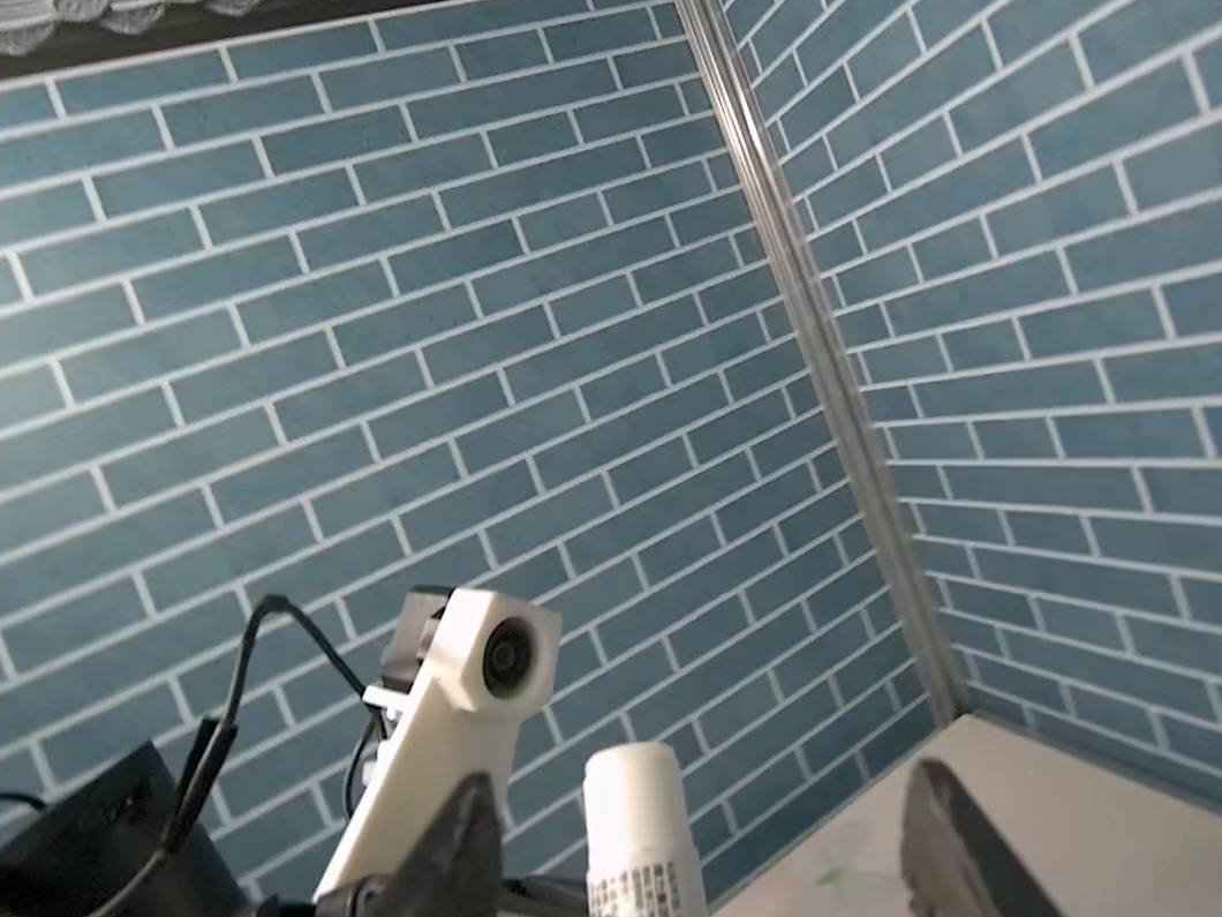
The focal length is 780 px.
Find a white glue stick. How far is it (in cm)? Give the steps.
Pixel: (646, 876)
Opposite edges: (588, 893), (700, 876)
Size in the image = √((700 - 588)² + (893 - 876)²) = 113 px
True size ≈ 2.5 cm
Depth = focal length × true size / size in the image = 780 × 2.5 / 113 = 17.3 cm
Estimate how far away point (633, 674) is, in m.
0.75
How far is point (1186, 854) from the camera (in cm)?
56.4
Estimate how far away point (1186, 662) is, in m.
0.60
